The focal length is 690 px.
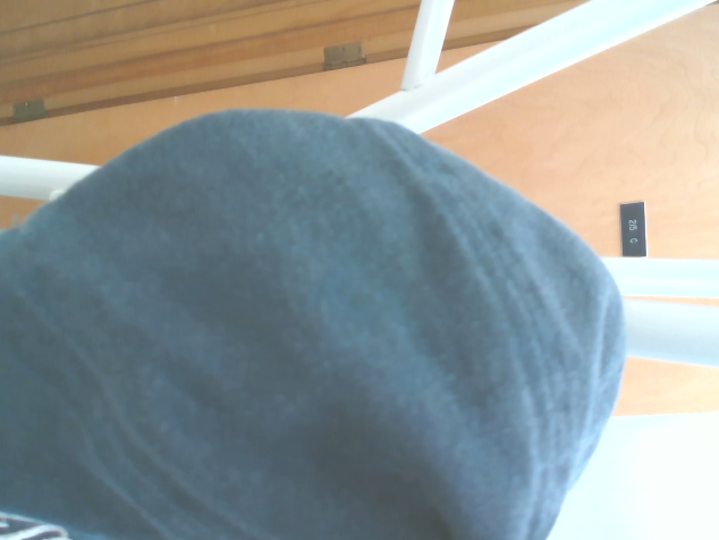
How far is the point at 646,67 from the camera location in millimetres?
1462

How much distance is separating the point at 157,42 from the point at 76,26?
198 millimetres

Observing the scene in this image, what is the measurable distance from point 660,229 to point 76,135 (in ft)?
4.421

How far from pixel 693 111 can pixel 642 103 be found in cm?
10.6

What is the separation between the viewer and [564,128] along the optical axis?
152.0 cm

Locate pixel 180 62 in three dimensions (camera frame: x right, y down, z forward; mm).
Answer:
(-395, -459, 1528)

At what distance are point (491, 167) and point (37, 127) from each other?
3.480 ft

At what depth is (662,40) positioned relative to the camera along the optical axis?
56.93 inches

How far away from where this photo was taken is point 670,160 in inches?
59.11

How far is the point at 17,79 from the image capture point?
5.334ft

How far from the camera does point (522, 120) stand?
1.532 meters

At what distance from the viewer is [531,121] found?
60.18 inches

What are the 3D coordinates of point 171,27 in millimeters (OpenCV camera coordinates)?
(-410, -529, 1509)

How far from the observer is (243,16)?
147.0cm

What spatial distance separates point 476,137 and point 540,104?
0.498 ft

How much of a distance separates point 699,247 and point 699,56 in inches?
16.21

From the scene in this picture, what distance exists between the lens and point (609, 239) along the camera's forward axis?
1565 mm

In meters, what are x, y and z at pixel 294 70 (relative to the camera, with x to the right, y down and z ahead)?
(-0.140, -0.429, 1.480)
